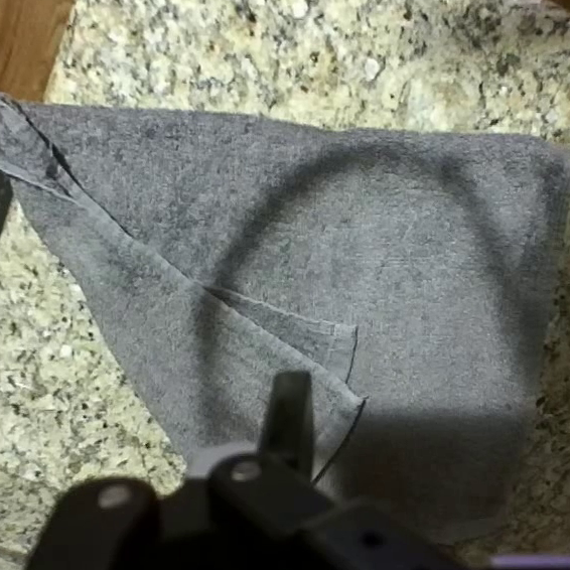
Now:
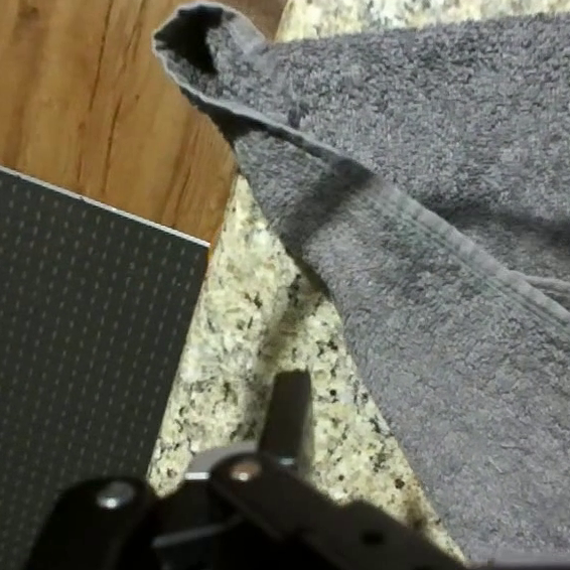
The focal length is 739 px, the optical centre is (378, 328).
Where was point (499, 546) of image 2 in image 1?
[186, 438]
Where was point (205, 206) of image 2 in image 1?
[28, 88]
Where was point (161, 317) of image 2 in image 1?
out of view
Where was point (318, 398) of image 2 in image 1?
[79, 338]
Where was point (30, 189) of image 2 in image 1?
out of view
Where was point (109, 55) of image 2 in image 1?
out of view
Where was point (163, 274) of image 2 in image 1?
out of view
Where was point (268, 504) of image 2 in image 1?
on the gripper
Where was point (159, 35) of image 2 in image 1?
out of view
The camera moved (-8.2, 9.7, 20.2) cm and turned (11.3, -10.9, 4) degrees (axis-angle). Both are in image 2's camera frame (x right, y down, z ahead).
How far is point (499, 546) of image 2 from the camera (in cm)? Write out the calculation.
Match in image 1: (186, 438)
Lens distortion: small
Without the rotation = (186, 438) rotated by (-11.3, 10.9, -4) degrees = (338, 597)
Disparity in x = 338 - 499 = -161 px
Pixels from centre = 338 - 378 = -40 px
Depth = (focal length * move right - pixels from centre * move ahead) / disparity = (739 * (-8.2) - (-40) * 20.2) / (-161) = (-6059.8 - (-808)) / (-161) = -5251.8 / (-161) = 32.6 cm
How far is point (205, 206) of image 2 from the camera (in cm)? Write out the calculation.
Match in image 1: (28, 88)
Lens distortion: small
Without the rotation = (28, 88) rotated by (-11.3, 10.9, -4) degrees = (188, 269)
Disparity in y = 269 - 206 = 63 px
Pixels from centre = 269 - 328 = -59 px
Depth = (focal length * move down - pixels from centre * move ahead) / disparity = (739 * 9.7 - (-59) * 20.2) / 63 = (7168.3 - (-1191.8)) / 63 = 8360.1 / 63 = 132.7 cm
